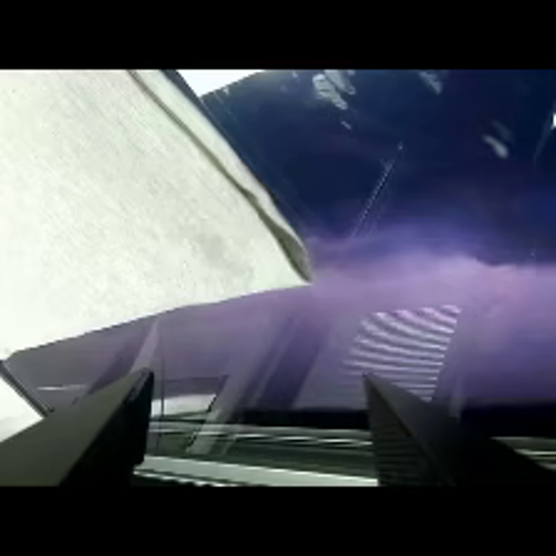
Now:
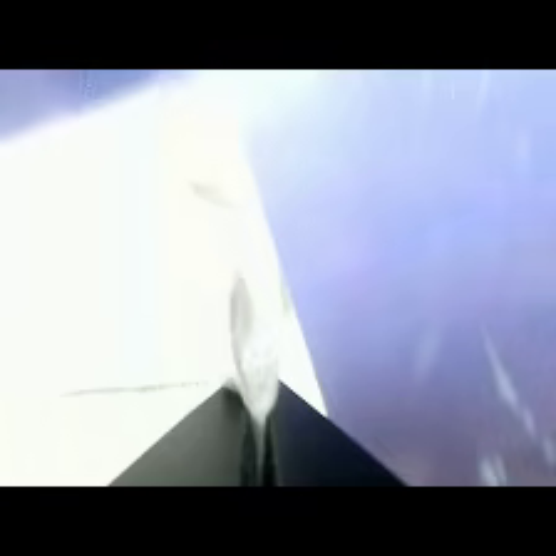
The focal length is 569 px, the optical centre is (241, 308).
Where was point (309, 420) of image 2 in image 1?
on the gripper
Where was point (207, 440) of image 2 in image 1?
on the gripper
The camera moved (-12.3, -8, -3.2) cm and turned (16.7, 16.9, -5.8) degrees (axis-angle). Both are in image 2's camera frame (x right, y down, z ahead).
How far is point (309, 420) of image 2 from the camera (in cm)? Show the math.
Same point in image 1: it moves with the camera, so can't triangulate
Estimated depth ≈ 12.7 cm
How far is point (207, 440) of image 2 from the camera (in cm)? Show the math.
Same point in image 1: it moves with the camera, so can't triangulate
Estimated depth ≈ 11.5 cm
